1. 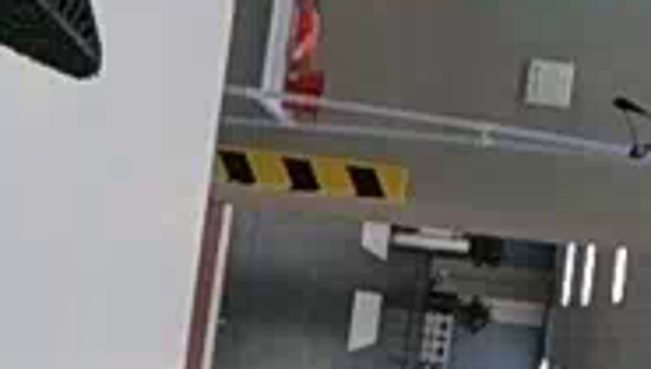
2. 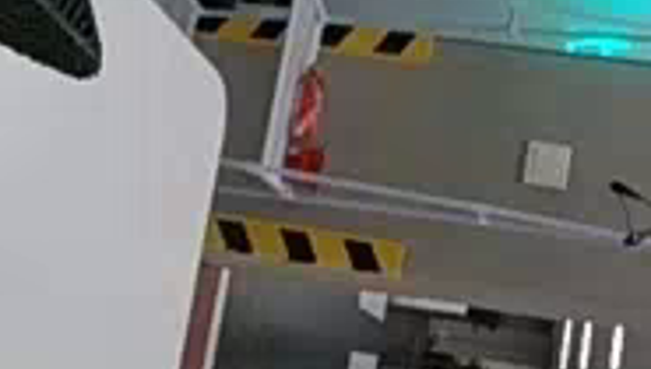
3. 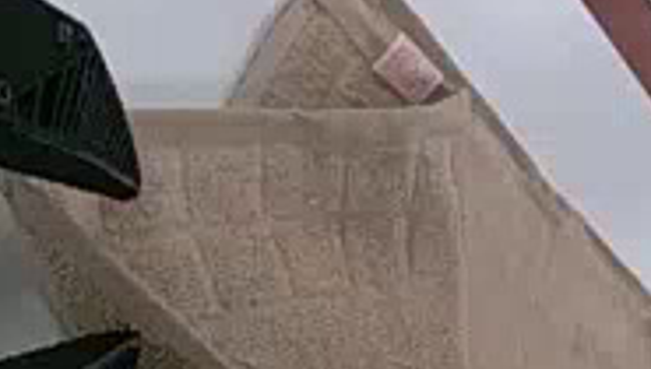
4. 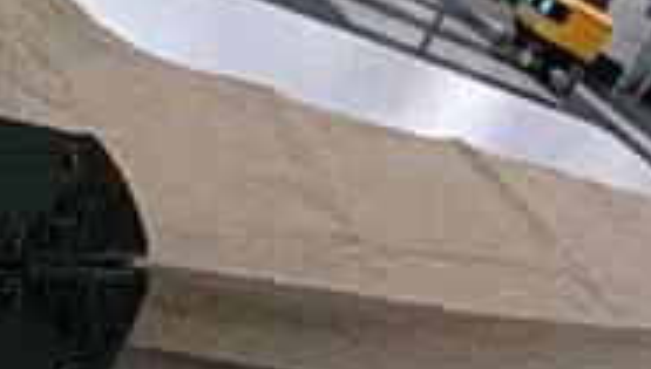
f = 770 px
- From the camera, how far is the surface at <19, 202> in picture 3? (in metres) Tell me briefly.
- About 0.23m from the camera.
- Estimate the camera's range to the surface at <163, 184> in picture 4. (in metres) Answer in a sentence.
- That's 0.38m.
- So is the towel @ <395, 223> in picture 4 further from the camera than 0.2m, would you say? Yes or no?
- Yes.
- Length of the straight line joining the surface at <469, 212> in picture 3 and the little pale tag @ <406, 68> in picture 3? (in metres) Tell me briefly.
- Estimated: 0.07m.
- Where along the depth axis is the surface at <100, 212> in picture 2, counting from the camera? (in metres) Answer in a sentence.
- Its depth is about 0.47m.
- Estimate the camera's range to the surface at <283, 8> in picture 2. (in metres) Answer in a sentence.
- It's 2.41m away.
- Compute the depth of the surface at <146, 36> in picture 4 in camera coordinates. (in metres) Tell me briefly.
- Somewhere near 0.54m.
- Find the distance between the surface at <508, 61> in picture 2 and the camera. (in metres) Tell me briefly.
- Close to 2.23m.
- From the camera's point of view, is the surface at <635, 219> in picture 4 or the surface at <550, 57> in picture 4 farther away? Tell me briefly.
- The surface at <550, 57> in picture 4, by depth.
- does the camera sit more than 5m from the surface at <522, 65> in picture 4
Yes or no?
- Yes.
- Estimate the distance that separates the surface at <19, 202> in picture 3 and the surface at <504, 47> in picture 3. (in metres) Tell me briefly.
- Just about 0.30m.
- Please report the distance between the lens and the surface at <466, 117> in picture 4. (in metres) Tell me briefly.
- 0.79m from the camera.
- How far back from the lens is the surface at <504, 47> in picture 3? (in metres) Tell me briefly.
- 0.44m or so.
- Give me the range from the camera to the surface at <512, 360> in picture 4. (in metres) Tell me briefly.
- Roughly 0.38m.
